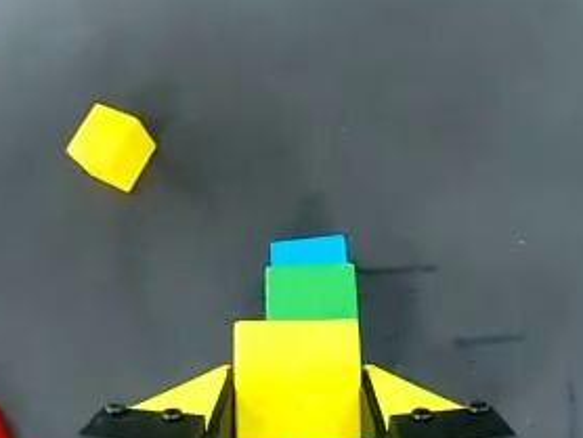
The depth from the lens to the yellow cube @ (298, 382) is 11.0 cm.
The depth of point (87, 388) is 19.0 cm.
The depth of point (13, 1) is 30.1 cm.
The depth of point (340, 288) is 13.9 cm.
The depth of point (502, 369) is 17.9 cm.
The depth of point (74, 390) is 19.0 cm.
